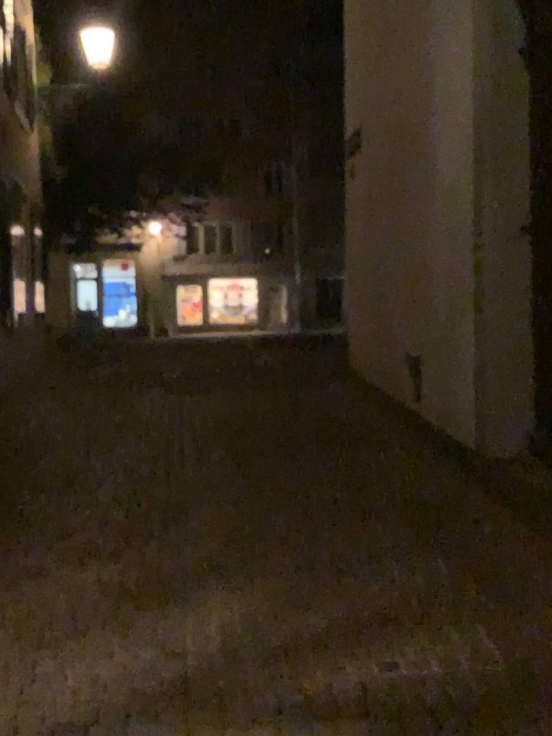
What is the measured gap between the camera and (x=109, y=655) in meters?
3.63

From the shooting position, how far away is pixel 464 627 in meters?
3.84

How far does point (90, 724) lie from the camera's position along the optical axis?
3.13m

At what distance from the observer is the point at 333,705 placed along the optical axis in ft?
10.7

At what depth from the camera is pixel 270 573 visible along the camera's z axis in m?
4.51
